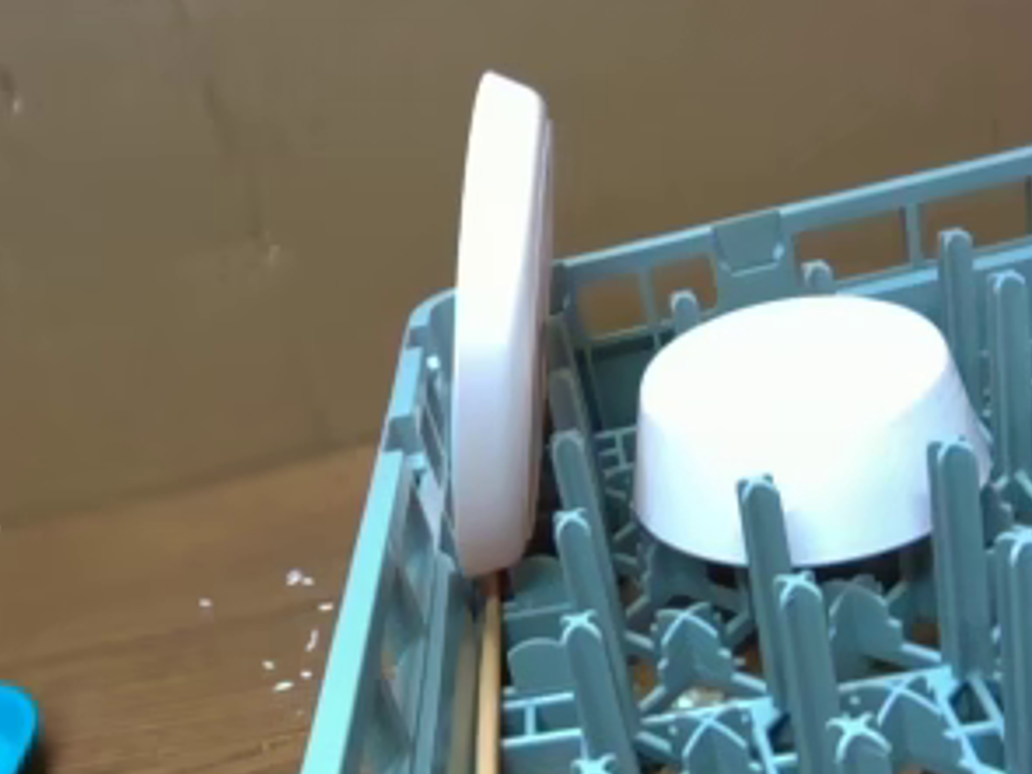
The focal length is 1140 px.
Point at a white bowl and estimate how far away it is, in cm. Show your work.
Location: (806, 394)
Opposite edges: (638, 429), (981, 429)
Span in the image = 981 - 638 = 343 px
True span ≈ 10.4 cm
Distance = focal length * true span / span in the image = 1140 * 10.4 / 343 = 34.6 cm
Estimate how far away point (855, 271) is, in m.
0.494
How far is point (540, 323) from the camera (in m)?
0.351
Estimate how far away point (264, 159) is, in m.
0.575
